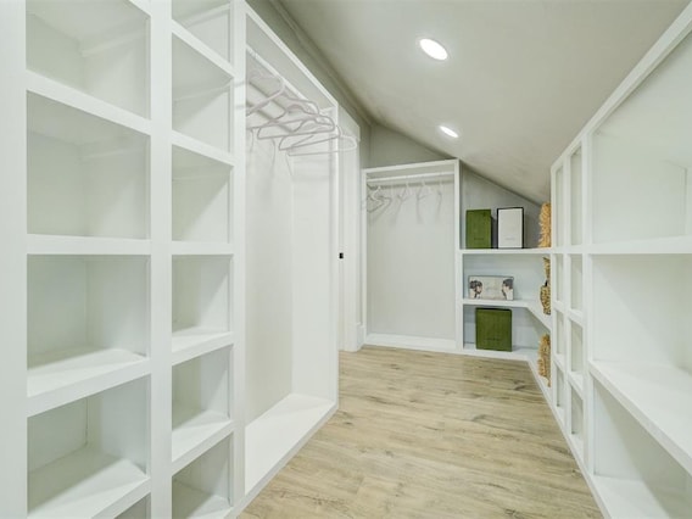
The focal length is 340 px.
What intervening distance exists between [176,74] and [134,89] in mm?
295

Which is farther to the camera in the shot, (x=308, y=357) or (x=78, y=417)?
(x=308, y=357)

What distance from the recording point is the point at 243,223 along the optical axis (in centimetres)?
126

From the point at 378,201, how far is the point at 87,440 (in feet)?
10.9

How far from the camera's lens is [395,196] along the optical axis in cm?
384

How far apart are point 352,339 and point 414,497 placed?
2.06 m

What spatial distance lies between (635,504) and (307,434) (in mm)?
1333

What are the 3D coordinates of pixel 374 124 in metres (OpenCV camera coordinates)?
(0.32, -1.53, 3.93)

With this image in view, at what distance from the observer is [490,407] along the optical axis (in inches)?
85.3

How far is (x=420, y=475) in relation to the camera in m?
1.51

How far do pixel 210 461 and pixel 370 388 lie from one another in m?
1.45

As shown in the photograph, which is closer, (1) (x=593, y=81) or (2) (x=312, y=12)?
(1) (x=593, y=81)

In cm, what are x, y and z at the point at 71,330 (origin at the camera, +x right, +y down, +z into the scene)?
(-82, 21, 101)

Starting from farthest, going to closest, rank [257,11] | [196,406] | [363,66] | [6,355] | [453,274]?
[453,274]
[363,66]
[257,11]
[196,406]
[6,355]

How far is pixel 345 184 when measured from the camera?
137 inches

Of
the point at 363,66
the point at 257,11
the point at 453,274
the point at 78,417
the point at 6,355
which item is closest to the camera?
the point at 6,355

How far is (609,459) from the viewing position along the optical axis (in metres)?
1.39

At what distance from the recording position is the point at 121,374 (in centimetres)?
84

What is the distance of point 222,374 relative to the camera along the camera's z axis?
122cm

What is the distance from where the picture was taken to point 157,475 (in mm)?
927

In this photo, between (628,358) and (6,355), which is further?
(628,358)

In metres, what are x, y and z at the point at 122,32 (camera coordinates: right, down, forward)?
(-0.62, -0.63, 0.94)

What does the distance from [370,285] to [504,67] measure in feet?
8.88
